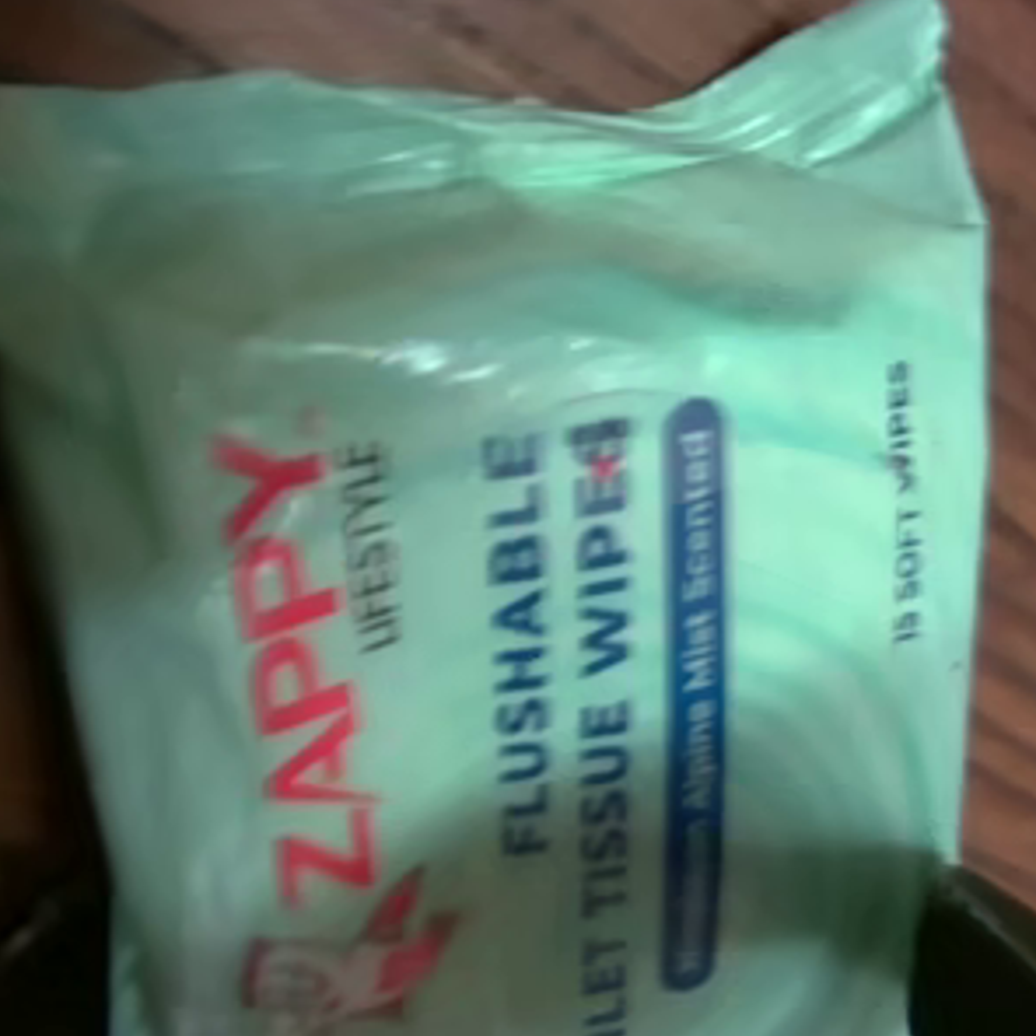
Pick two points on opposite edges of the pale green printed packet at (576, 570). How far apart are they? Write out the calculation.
Real size ≈ 6.8 cm
Endpoints: (52, 586), (976, 558)
Apparent size = √((976 - 52)² + (586 - 558)²) = 924 px
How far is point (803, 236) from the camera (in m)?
0.082
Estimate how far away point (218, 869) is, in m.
0.075
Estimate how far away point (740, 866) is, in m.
0.089
